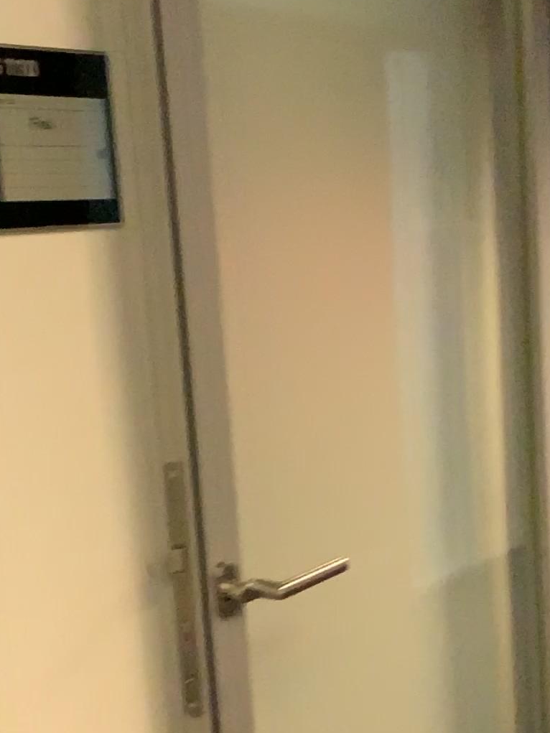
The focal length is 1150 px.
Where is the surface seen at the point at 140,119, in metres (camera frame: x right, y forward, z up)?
(-0.16, 1.33, 0.28)

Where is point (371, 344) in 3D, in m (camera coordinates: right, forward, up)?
(0.16, 1.88, 0.03)

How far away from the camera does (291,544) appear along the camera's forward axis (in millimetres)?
1755

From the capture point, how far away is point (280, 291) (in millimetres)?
1716

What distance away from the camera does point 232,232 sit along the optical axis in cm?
164

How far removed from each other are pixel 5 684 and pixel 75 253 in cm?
54

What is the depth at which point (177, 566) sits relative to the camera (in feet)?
4.53

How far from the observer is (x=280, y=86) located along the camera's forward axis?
1.70 meters

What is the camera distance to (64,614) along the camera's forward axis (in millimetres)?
1441

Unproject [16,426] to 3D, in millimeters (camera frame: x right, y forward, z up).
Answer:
(-313, 1381, -72)

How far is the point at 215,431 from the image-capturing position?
1500 millimetres

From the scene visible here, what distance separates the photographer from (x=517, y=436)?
2.13 m

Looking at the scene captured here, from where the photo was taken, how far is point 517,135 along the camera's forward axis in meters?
1.97
